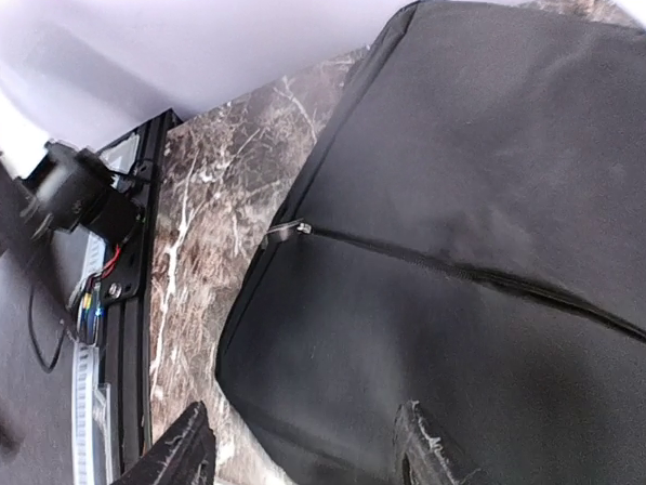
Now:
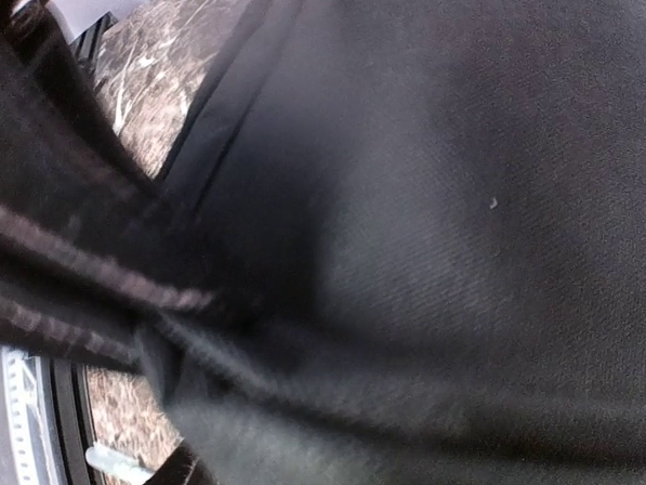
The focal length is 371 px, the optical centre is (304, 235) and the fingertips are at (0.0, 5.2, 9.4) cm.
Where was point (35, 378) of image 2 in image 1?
[104, 400]
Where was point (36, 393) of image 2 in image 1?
[104, 410]
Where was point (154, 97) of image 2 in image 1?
[212, 213]
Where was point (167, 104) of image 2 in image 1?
[223, 222]
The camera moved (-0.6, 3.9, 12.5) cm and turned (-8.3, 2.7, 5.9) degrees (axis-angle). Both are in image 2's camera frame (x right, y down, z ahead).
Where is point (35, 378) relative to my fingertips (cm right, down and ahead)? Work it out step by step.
In image 1: (104, 400)
Lens distortion: too large to triangulate
Depth ~ 21.8 cm
Right of the camera ~ -20.6 cm
Down from the camera ~ 11.0 cm
From the fingertips = (right, down, depth) - fingertips = (-20.6, 11.0, 21.8) - (0.0, 5.2, 9.4) = (-20.6, 5.8, 12.4) cm
Between the fingers? no
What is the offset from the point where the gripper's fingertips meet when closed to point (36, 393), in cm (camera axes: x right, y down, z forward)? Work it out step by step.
In image 1: (104, 410)
Lens distortion: too large to triangulate
Depth ~ 21.2 cm
Right of the camera ~ -20.3 cm
Down from the camera ~ 11.9 cm
From the fingertips = (right, down, depth) - fingertips = (-20.3, 11.9, 21.2) - (0.0, 5.2, 9.4) = (-20.3, 6.7, 11.8) cm
Between the fingers? no
